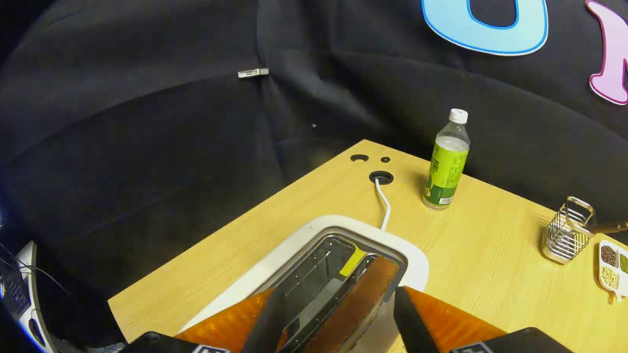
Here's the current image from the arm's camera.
- Check whether point (478, 232) lies at a greater depth than point (421, 89). Reply YES or NO.
- NO
- Check whether point (476, 211) lies at a greater depth than point (512, 337). Reply YES or NO.
- YES
- Check whether point (452, 292) lies at a greater depth than point (356, 193). Reply YES or NO.
- NO
